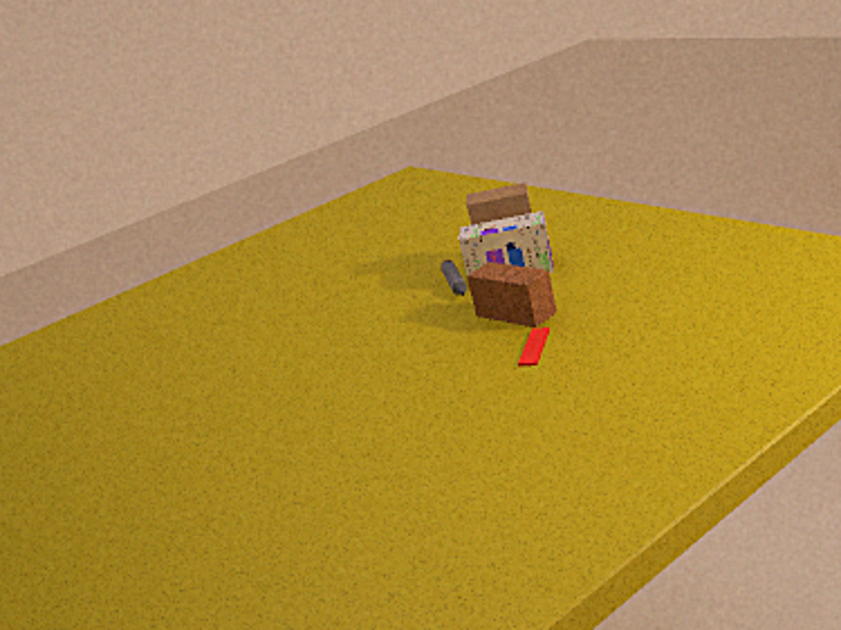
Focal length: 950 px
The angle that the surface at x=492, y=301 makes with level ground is 90°.
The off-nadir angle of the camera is 66°.
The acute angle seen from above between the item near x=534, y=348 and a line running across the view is 73°.
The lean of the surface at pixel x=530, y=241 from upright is 0°.
